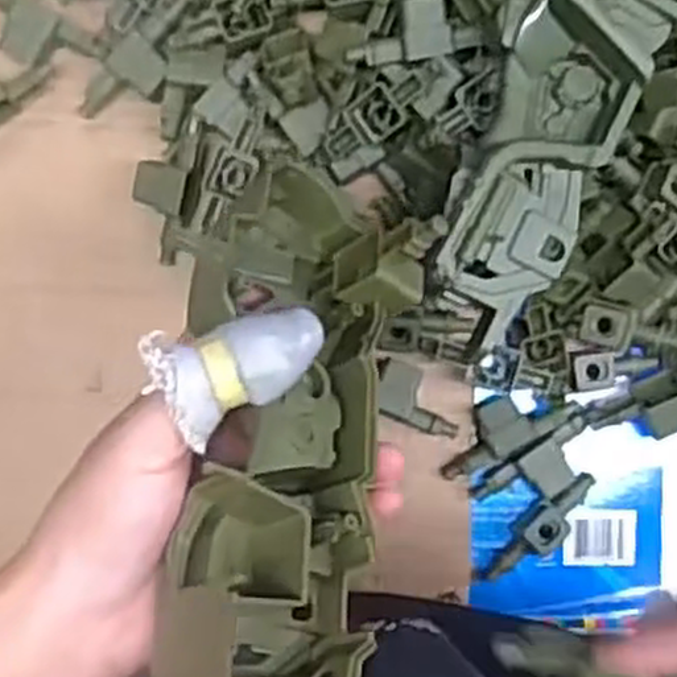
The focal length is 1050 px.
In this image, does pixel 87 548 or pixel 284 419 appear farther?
pixel 284 419

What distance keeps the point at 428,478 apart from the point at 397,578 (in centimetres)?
4.9

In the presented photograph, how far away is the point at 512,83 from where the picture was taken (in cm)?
42.8

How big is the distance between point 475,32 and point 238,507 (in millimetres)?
246

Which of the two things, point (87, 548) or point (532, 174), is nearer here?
point (87, 548)

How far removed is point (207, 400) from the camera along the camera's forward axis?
0.287 m

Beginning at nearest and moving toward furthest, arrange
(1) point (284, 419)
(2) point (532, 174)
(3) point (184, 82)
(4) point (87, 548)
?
1. (4) point (87, 548)
2. (1) point (284, 419)
3. (2) point (532, 174)
4. (3) point (184, 82)

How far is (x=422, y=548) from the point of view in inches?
19.21

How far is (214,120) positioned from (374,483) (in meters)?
0.220

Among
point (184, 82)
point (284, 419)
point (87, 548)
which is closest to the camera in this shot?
point (87, 548)

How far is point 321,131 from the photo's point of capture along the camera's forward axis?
47.8cm

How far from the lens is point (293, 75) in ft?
1.476

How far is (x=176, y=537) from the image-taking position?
0.982 ft

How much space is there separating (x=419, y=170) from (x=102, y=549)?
0.244 metres

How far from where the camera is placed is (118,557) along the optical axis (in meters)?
0.290

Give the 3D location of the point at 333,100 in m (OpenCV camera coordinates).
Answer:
(-0.002, -0.106, 0.477)

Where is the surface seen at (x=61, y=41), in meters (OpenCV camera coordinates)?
(-0.126, -0.134, 0.488)

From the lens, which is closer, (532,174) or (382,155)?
(532,174)

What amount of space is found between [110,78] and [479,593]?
29.3 cm

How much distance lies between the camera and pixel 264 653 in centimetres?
30.0

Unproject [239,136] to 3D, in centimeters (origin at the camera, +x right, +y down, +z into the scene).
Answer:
(-4.4, -9.0, 47.6)

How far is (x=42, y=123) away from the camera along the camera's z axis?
498 millimetres

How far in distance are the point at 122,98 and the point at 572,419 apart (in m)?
0.260
